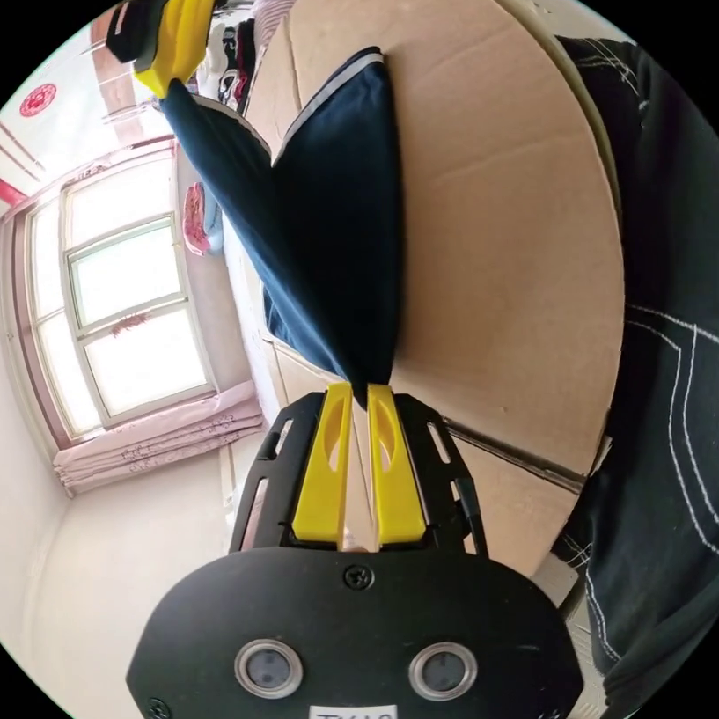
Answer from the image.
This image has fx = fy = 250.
Operator: What's the depth to the surface at (195, 265) (m)?
Robot: 2.28
Operator: Tell me how far into the scene the surface at (230, 410) sits, measured from the camera. I need it in m.
Robot: 2.75
Operator: Depth estimate for the surface at (558, 444), please. I need it in m.
Robot: 0.14
Operator: Please tell me the depth of the surface at (400, 301) as seen from the camera. I need it in m.
Robot: 0.24
